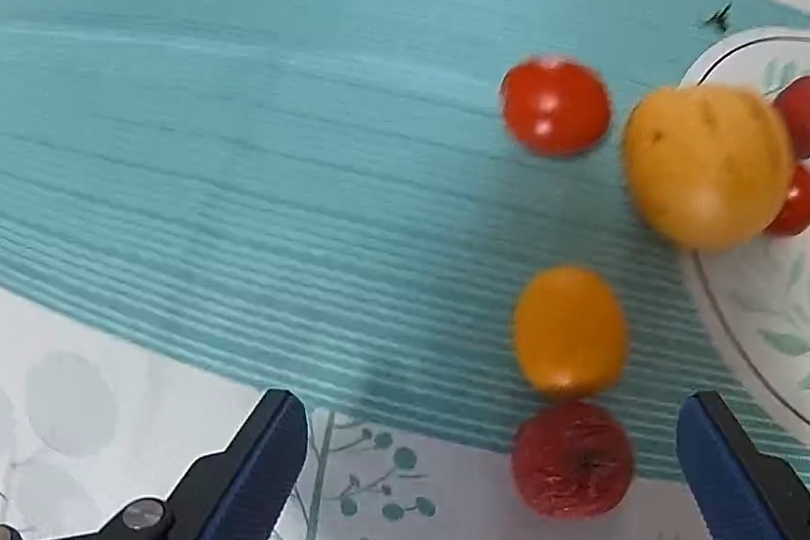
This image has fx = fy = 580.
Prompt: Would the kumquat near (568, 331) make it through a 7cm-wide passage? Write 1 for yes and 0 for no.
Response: 1

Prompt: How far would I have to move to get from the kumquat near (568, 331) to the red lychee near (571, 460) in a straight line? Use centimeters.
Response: 3.3

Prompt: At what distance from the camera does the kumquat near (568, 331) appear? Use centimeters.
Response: 14.7

